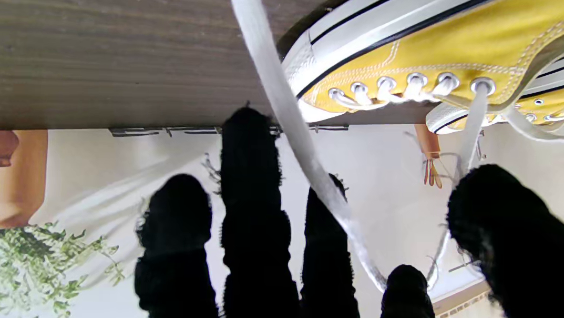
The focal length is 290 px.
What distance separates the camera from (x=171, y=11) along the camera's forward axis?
0.515 ft

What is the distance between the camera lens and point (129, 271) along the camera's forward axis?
0.356 meters

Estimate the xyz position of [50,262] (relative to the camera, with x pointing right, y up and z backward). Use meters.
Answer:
(-0.257, -0.115, -0.325)

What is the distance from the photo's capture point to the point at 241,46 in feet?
0.643

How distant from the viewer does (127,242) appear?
368mm

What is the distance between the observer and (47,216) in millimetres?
341

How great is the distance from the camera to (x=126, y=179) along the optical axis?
0.394 meters

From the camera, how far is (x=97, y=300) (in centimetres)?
33.1

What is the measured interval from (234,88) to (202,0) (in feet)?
0.371

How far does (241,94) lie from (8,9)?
0.163 m

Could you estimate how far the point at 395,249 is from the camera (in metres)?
0.553

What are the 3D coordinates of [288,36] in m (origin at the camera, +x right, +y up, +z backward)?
(0.005, 0.078, -0.188)

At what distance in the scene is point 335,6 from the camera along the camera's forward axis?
164 millimetres

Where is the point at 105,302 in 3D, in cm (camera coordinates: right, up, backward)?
(-20.4, -16.7, -33.4)
